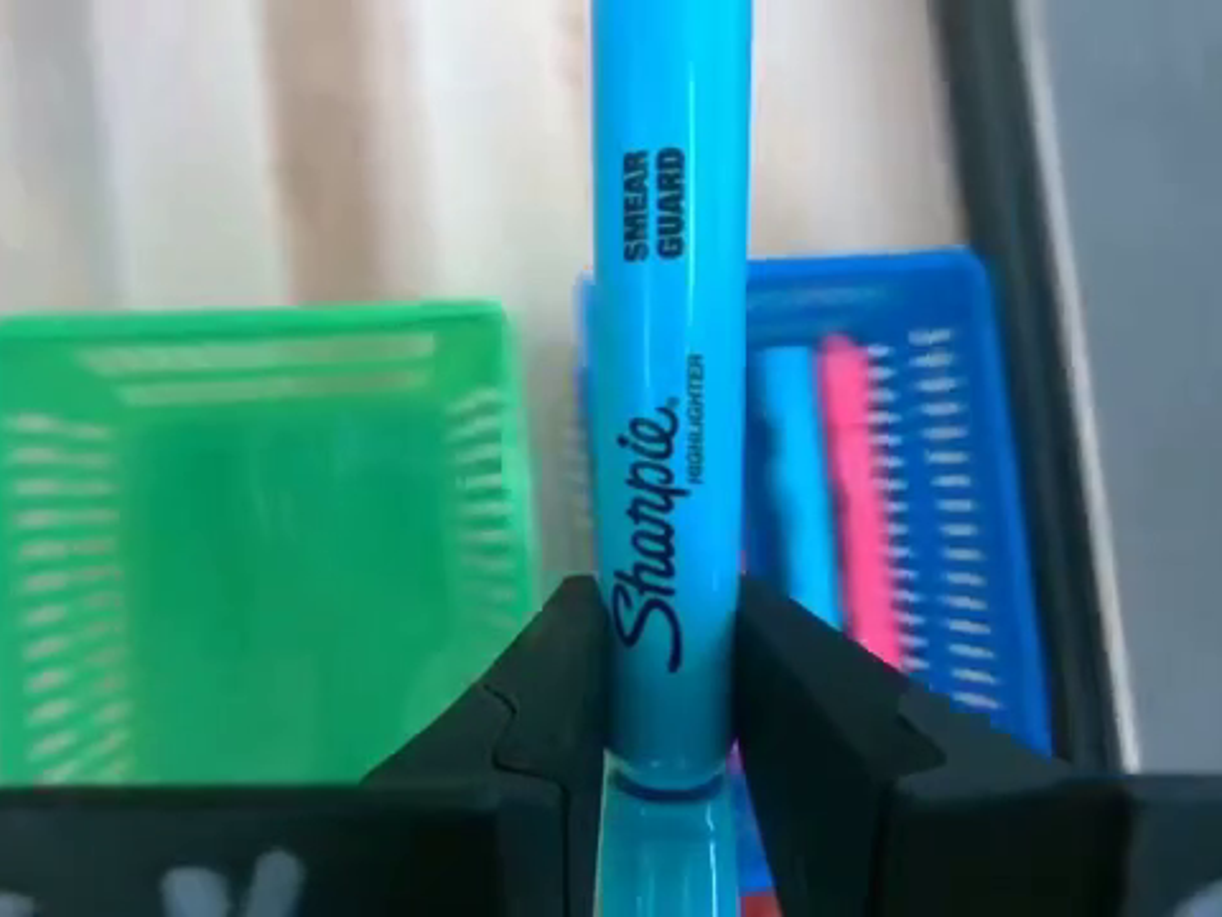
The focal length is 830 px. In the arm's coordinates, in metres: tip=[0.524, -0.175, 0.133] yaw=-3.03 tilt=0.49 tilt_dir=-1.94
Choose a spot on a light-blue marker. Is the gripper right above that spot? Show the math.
Light-blue marker: pixel (670, 42)
Going straight down, the gripper lands at: (664, 602)
Gap right in the picture ≈ -0.009 m
Gap up in the picture ≈ 0.059 m
Picture right, in the arm's axes = (cos(yaw), sin(yaw)) = (cos(-3.03), sin(-3.03)) = (-0.994, -0.111)
Picture up, in the arm's axes = (-sin(yaw), cos(yaw)) = (0.111, -0.994)
Move = gap right × picture right + gap up × picture up = -0.009 × (-0.994, -0.111) + 0.059 × (0.111, -0.994) = (0.015, -0.058) m
New position = tip + move = (0.524, -0.175) + (0.015, -0.058) = (0.539, -0.233) m
Length of the move = √(0.015² + (-0.058)²) = 0.060 m
Lined up (within 0.02 m)? 0.060 ≥ 0.02, so no
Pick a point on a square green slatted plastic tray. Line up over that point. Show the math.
Square green slatted plastic tray: pixel (253, 508)
Going straight down, the gripper lands at: (664, 602)
Gap right in the picture ≈ -0.071 m
Gap up in the picture ≈ 0.013 m
Picture right, in the arm's axes = (cos(yaw), sin(yaw)) = (cos(-3.03), sin(-3.03)) = (-0.994, -0.111)
Picture up, in the arm's axes = (-sin(yaw), cos(yaw)) = (0.111, -0.994)
Move = gap right × picture right + gap up × picture up = -0.071 × (-0.994, -0.111) + 0.013 × (0.111, -0.994) = (0.072, -0.005) m
New position = tip + move = (0.524, -0.175) + (0.072, -0.005) = (0.596, -0.180) m
Length of the move = √(0.072² + (-0.005)²) = 0.072 m
Lined up already (within 0.02 m)? 0.072 ≥ 0.02, so no
